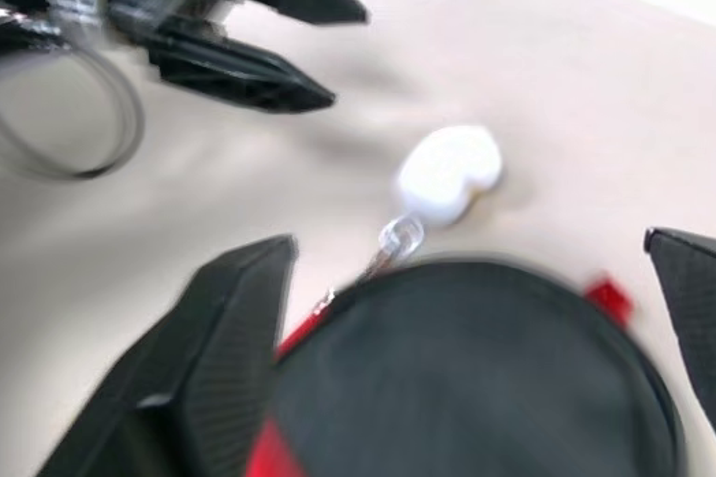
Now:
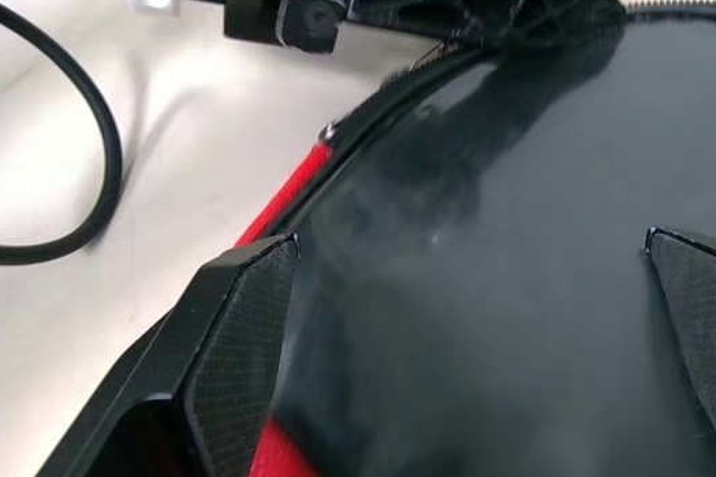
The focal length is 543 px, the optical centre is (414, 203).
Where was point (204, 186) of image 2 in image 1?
hidden
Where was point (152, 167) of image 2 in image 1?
hidden
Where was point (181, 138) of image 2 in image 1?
hidden
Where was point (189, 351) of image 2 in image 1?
on the gripper
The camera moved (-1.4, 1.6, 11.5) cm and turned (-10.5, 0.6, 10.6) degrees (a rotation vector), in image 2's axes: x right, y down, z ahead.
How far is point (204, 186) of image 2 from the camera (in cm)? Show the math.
Same point in image 1: hidden, so can't triangulate
Estimated depth ≈ 18.4 cm
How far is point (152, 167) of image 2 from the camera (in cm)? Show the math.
Same point in image 1: hidden, so can't triangulate
Estimated depth ≈ 19.4 cm
